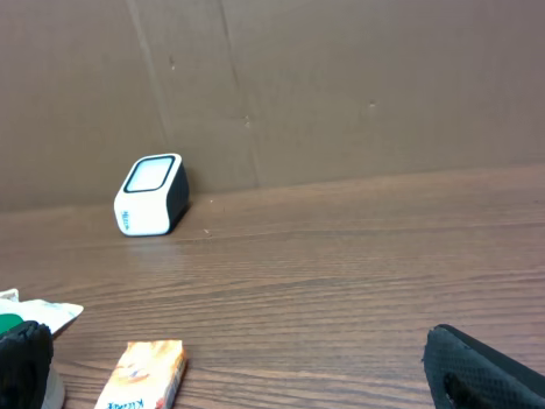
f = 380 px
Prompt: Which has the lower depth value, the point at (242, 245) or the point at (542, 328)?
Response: Between the point at (542, 328) and the point at (242, 245), the nearer to the camera turns out to be the point at (542, 328).

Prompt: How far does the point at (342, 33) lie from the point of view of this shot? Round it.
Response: The z-distance from the camera to the point at (342, 33) is 0.54 m.

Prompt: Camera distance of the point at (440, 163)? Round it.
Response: In this image, the depth of the point at (440, 163) is roughly 0.60 m.

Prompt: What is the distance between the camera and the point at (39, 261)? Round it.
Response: From where the picture was taken, the point at (39, 261) is about 0.55 m away.

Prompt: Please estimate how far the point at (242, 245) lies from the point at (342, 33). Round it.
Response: distance from the point at (242, 245) to the point at (342, 33) is roughly 0.33 m

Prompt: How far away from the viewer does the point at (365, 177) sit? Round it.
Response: The estimated depth of the point at (365, 177) from the camera is 0.63 m.

